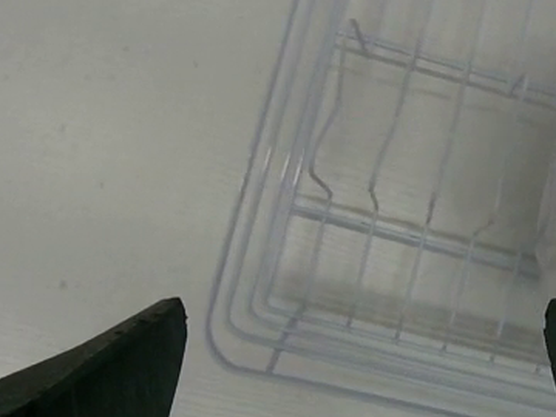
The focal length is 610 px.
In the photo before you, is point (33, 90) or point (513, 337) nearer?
point (513, 337)

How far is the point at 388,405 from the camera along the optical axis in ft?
1.195

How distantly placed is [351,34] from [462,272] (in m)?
0.165

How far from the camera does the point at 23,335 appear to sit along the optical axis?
0.381 metres

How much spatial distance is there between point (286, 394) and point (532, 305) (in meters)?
0.162

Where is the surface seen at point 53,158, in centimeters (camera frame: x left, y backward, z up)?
(13.3, -38.7, 3.0)

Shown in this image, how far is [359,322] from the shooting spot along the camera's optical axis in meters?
0.369

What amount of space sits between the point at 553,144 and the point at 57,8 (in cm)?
31.9

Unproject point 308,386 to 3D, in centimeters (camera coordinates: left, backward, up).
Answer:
(-1.9, -36.8, -10.8)

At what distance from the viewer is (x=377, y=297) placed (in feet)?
1.211

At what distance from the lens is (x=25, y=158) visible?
38.8 cm

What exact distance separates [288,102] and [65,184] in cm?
14.2

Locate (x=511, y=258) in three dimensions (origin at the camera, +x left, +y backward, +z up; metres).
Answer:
(-0.147, -0.365, -0.032)

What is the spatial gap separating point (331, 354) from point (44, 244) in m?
0.183

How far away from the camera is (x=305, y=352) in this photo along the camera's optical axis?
370 millimetres

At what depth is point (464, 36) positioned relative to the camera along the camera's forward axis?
14.81 inches

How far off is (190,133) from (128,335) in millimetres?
271

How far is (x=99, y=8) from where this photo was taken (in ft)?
1.286

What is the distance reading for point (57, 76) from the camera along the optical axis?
0.391 meters
